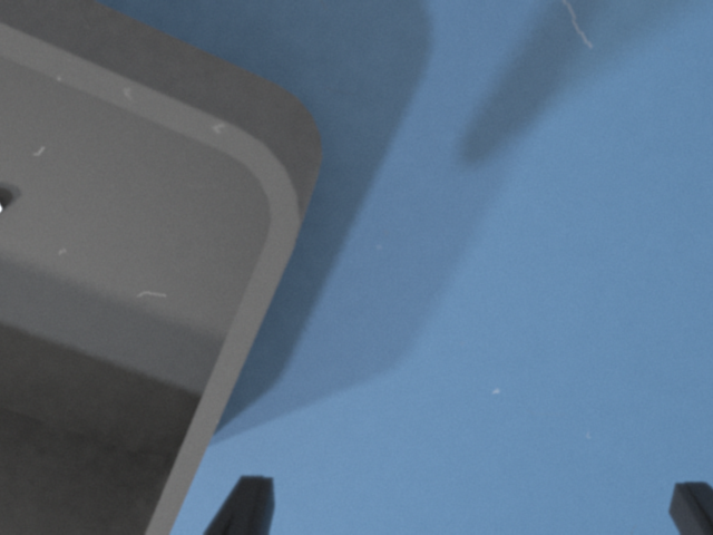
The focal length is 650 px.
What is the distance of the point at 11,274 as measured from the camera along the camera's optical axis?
163 millimetres

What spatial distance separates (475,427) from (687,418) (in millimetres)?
59

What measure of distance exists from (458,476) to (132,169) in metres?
0.121

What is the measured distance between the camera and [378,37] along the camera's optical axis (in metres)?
0.139

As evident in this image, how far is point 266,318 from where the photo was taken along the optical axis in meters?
0.168

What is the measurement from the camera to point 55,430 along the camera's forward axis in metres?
0.180

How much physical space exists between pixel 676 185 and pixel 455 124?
5.5 centimetres

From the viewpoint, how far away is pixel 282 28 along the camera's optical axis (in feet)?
0.456

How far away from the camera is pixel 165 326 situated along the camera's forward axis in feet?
0.548

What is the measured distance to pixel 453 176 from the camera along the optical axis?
15.1 centimetres

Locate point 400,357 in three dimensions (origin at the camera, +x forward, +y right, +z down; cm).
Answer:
(17.2, 1.2, 2.4)

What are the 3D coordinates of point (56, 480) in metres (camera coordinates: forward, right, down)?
(0.167, -0.075, 0.053)

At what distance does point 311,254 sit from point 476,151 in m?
0.047

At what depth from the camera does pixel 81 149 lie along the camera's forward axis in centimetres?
14.9

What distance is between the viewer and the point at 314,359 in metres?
0.173

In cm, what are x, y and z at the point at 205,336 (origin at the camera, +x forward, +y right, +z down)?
(16.8, -3.8, 1.7)
